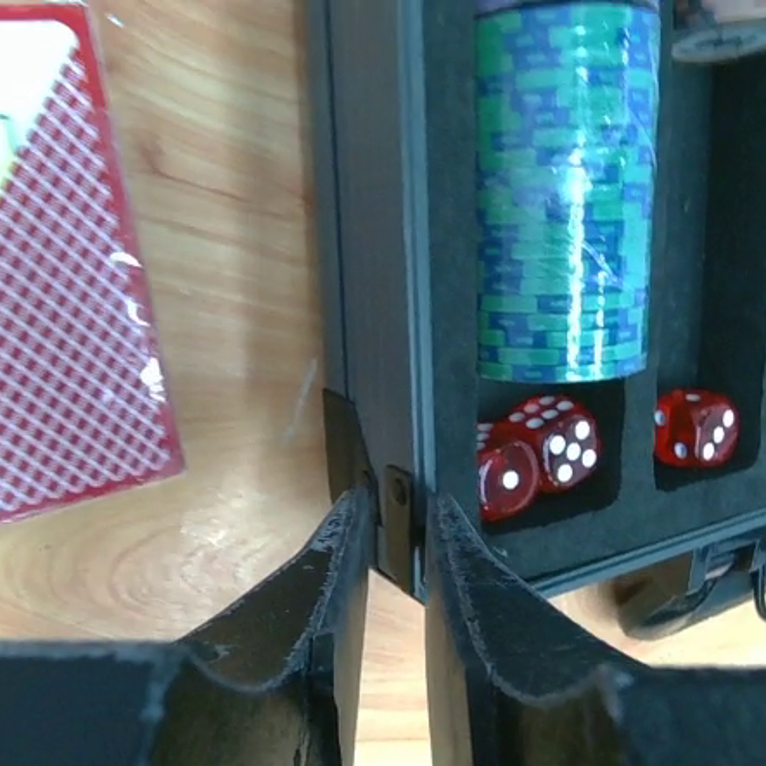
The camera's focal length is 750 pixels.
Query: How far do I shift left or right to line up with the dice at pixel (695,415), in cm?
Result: 7.9 cm right
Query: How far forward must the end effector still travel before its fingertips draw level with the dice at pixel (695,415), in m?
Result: Roughly 0.044 m
